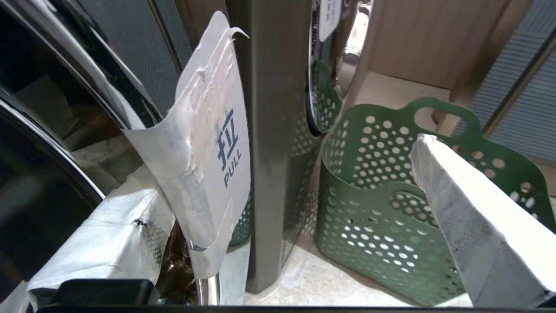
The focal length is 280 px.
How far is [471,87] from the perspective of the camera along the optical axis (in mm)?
799
